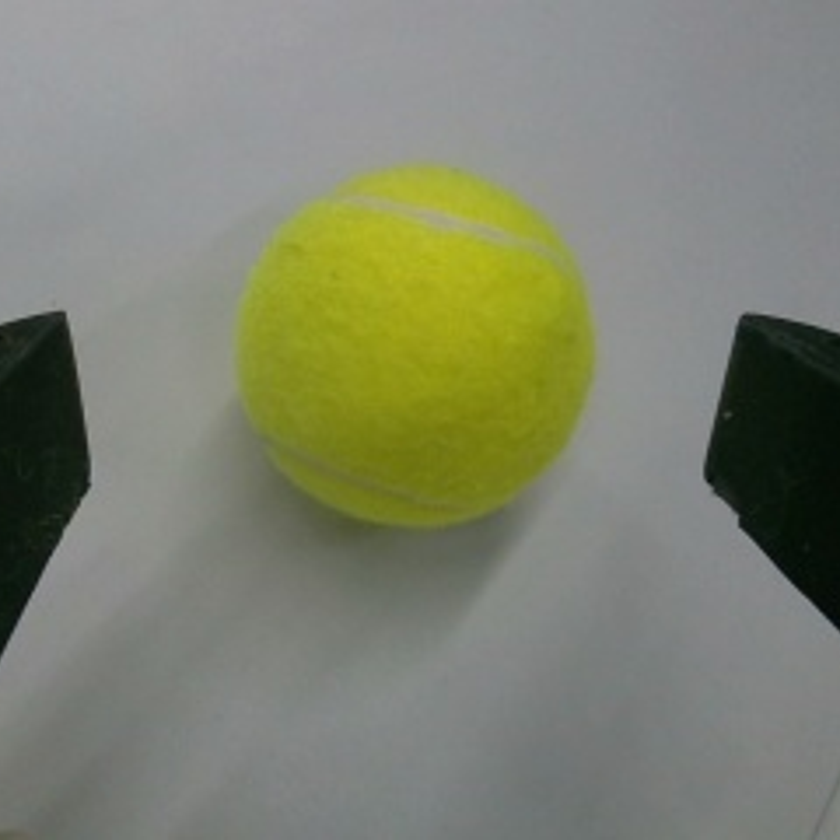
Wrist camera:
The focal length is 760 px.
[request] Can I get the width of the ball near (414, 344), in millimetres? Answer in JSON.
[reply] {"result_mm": 61}
